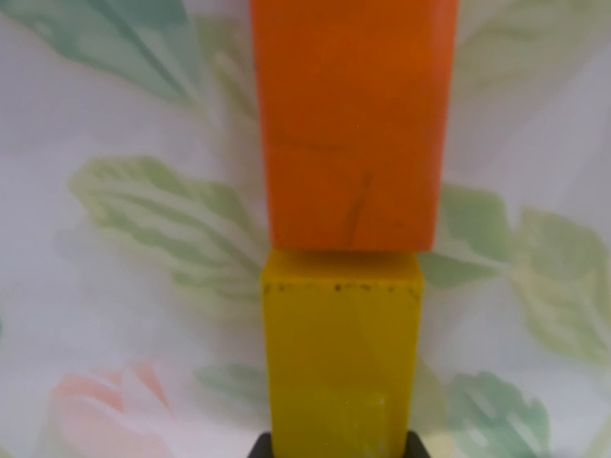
Prompt: Before grasping the yellow bar at (341,391), what lateral and vertical alignment move is needed? [cm]
Response: That's 0.0 centimetres to the left and 2.7 centimetres up.

